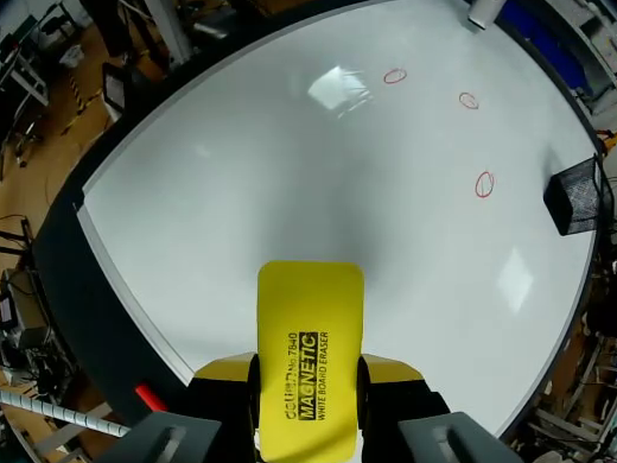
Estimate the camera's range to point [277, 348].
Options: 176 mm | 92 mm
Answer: 92 mm
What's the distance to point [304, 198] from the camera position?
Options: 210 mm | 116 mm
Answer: 210 mm
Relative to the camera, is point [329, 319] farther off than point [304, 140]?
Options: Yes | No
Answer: No
